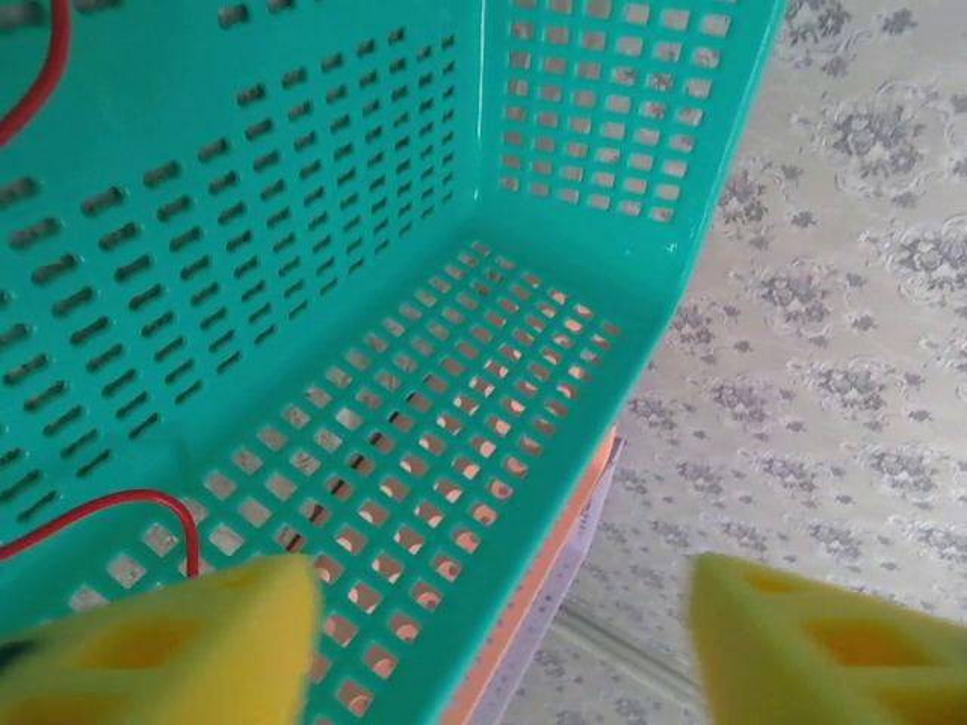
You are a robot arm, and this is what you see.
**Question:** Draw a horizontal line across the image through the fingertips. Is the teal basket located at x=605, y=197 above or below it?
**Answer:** above

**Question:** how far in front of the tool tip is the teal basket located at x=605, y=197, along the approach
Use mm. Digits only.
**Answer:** 247

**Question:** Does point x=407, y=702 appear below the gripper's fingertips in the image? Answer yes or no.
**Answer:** yes

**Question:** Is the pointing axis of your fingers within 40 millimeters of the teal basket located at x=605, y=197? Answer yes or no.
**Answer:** no

